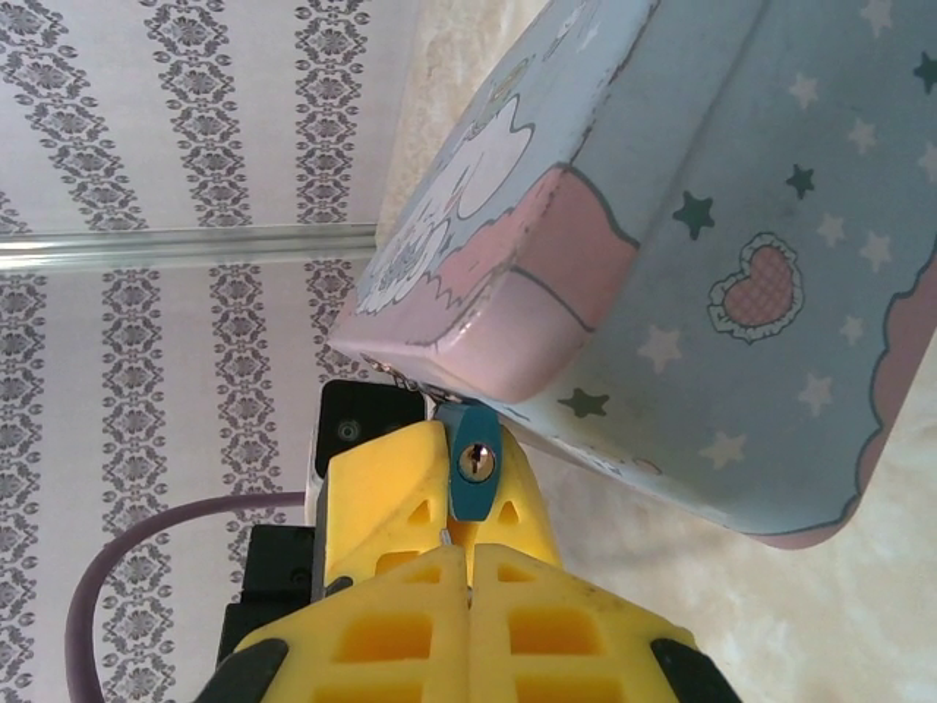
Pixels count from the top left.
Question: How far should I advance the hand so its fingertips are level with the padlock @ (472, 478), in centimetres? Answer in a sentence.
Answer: The gripper's remaining advance to be level with the padlock @ (472, 478) is 3 centimetres.

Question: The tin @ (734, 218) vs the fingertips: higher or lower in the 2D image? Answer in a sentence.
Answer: The tin @ (734, 218) is higher in the 2D image.

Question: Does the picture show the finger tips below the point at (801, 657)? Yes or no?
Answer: No.

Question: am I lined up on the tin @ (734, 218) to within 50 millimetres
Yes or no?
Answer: No

